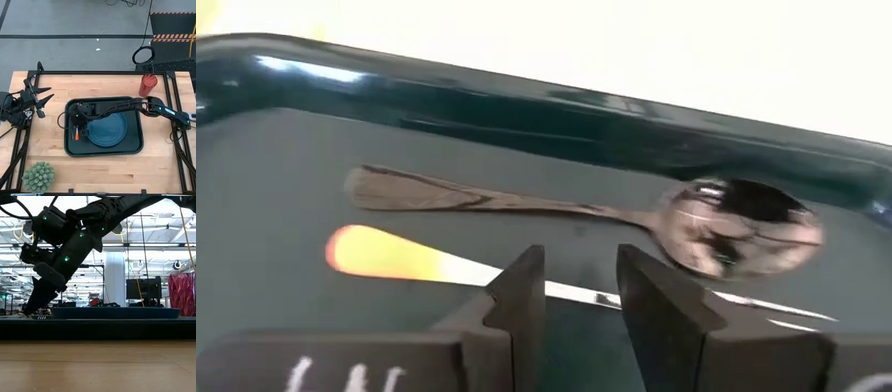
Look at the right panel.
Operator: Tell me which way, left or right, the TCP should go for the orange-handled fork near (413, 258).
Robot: left
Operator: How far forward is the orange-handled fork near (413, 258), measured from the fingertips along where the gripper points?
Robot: 0.015m
